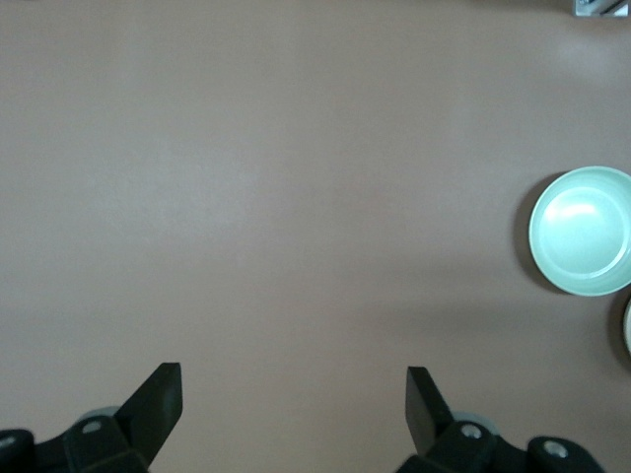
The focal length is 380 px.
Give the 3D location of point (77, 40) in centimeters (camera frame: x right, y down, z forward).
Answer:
(-37.5, -31.1, 58.8)

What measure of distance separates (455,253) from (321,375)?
28.9 centimetres

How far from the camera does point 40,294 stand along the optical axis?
1.970 feet

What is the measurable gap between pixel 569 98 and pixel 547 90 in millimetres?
37

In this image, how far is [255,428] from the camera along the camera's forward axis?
612mm

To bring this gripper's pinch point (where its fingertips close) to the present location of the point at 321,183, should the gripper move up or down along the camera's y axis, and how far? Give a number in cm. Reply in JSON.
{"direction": "up", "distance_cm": 15.1}

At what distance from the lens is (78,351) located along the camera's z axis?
0.60m

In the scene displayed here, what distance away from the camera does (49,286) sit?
23.63 inches

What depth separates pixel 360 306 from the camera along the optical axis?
0.61 m

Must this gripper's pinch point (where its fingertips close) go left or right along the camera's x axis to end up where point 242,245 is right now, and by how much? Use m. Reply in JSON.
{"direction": "left", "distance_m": 0.110}

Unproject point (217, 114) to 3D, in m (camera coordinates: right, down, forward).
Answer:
(-0.158, -0.197, 0.594)

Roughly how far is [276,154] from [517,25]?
0.43m

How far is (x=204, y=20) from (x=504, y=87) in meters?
0.48

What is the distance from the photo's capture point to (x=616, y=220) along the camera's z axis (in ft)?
1.96

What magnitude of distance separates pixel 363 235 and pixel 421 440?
1.588ft

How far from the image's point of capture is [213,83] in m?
0.59

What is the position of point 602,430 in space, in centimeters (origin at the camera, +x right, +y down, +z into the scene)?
(46.2, 30.8, 61.7)

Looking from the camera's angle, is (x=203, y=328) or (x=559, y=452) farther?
(x=203, y=328)

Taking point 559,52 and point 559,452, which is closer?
point 559,452

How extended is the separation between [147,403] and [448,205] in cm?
55.7

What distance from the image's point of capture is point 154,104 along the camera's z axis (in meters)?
0.59

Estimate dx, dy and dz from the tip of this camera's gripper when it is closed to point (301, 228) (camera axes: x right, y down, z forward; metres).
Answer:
(-0.017, -0.082, 0.437)

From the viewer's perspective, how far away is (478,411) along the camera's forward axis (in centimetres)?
61.4

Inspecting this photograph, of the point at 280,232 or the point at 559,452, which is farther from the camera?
the point at 280,232

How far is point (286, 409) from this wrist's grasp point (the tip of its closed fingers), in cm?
49.5
